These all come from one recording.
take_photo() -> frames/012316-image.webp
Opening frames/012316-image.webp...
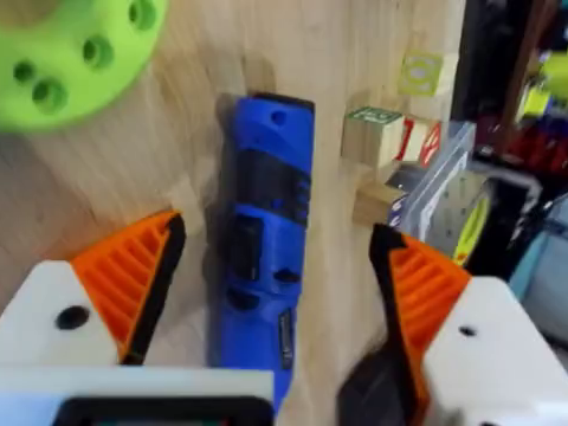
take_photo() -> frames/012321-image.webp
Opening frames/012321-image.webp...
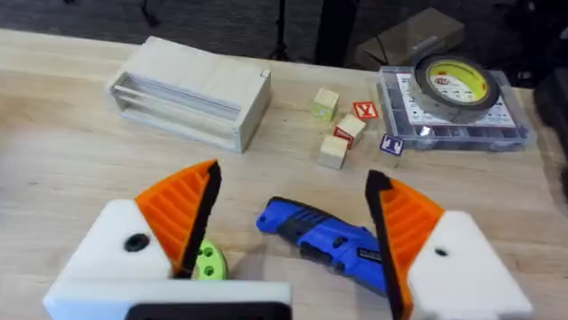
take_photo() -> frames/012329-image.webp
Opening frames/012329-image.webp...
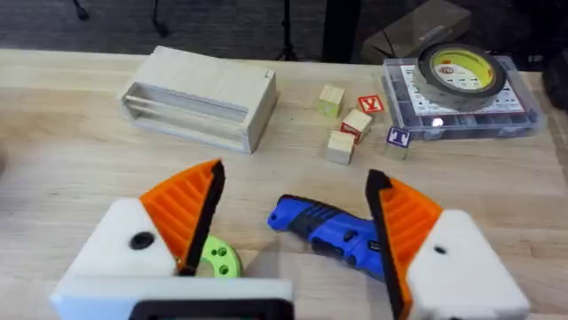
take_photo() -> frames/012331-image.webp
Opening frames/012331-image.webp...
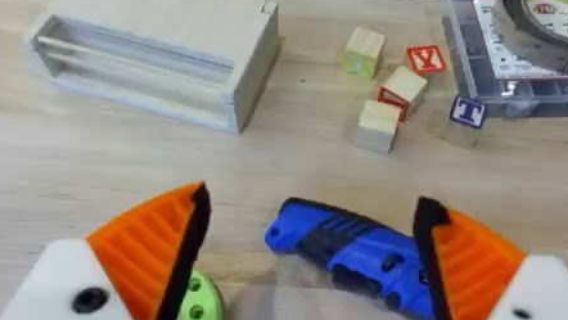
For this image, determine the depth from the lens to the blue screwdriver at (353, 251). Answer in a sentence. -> I'd estimate 31.7 cm.
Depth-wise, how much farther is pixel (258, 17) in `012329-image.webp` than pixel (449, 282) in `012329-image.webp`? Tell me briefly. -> By about 197.3 cm.
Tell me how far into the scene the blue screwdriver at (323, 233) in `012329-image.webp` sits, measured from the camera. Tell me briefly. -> Looks like 34.0 cm.
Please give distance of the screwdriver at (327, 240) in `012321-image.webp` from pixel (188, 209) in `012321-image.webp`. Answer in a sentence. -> I'd say 20.7 cm.
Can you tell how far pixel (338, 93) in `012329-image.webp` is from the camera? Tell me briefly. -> Approximately 45.8 cm.
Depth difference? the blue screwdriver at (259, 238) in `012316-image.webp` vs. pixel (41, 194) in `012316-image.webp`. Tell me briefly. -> 5.6 cm farther.
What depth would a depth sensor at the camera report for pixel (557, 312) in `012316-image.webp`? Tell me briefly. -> 262.8 cm from the camera.
